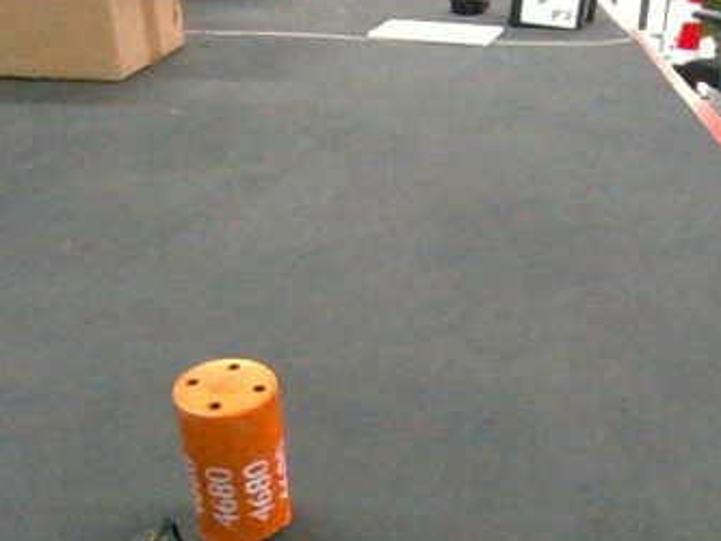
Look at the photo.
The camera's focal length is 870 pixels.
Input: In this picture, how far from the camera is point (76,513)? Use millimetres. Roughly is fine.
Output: about 431 mm
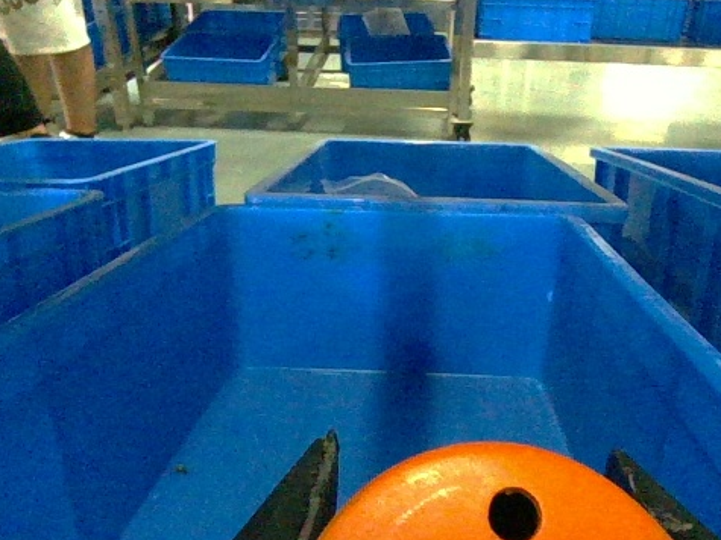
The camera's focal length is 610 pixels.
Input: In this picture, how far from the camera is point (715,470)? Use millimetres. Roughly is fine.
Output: about 220 mm
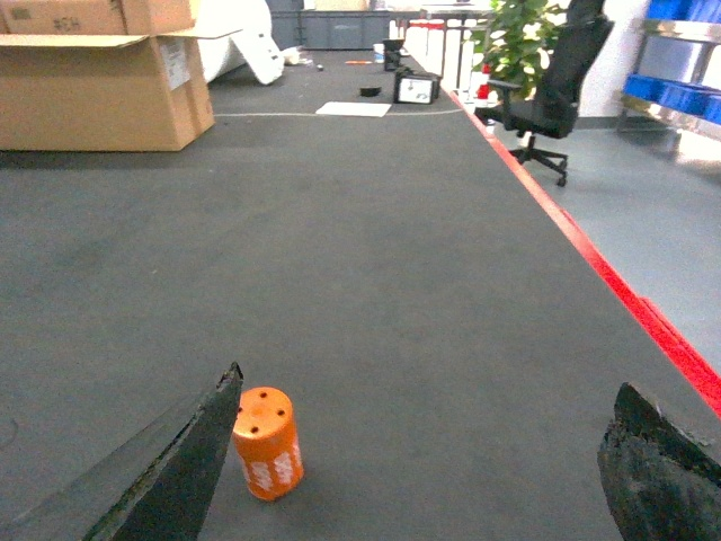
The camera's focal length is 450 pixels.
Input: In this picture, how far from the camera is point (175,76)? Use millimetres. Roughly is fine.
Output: about 1046 mm
